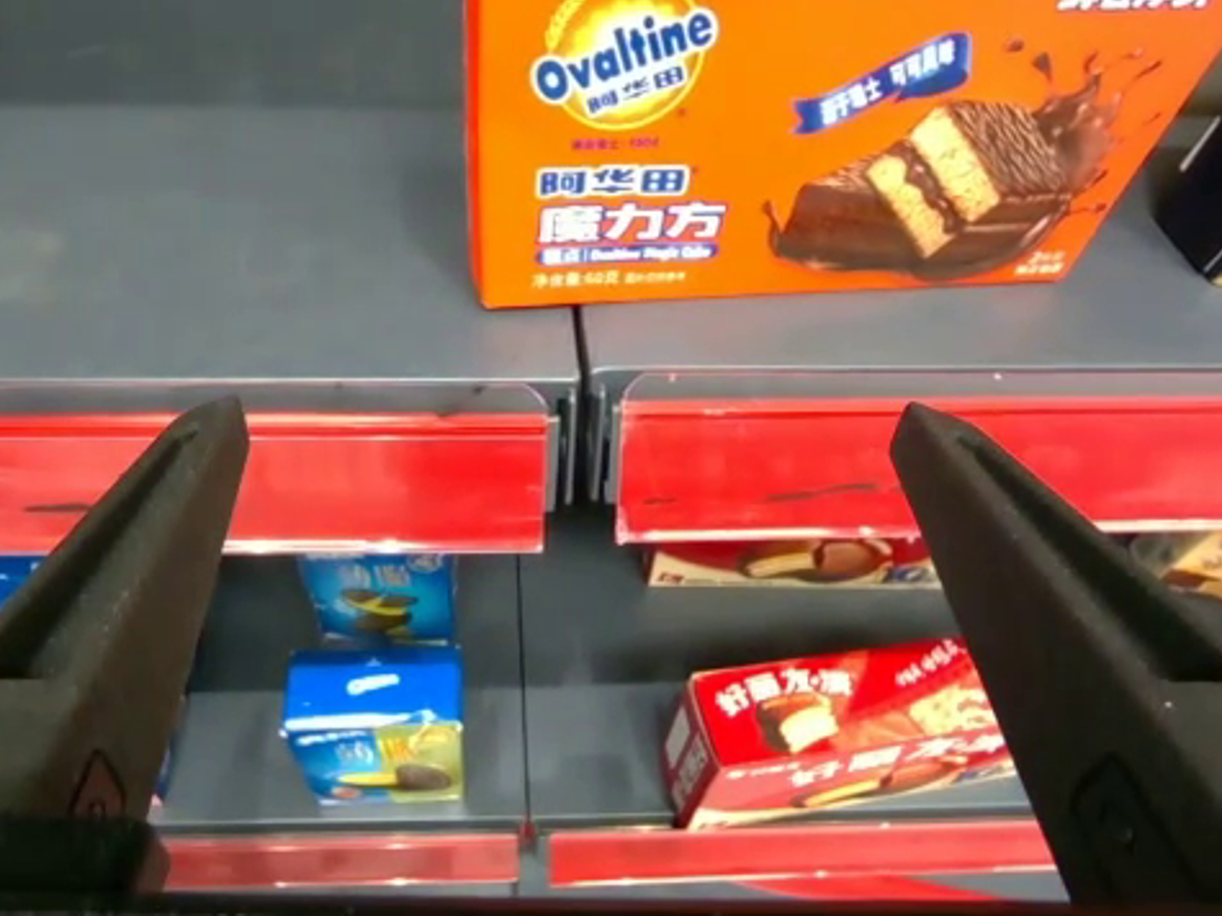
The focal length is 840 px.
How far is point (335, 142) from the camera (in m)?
0.292
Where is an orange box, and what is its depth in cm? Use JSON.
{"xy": [803, 145], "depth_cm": 20.7}
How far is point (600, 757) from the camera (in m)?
0.557
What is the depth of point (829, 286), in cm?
24.3
